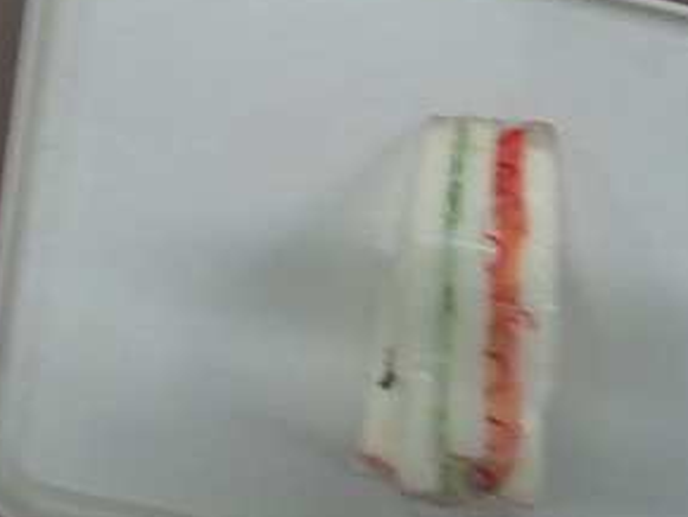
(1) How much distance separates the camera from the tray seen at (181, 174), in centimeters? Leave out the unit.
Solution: 36.2
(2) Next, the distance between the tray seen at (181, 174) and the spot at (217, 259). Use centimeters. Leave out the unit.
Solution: 3.7
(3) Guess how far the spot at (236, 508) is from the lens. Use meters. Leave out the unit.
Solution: 0.392
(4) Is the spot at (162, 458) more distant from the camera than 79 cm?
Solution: no
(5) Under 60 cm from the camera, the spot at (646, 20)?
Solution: yes
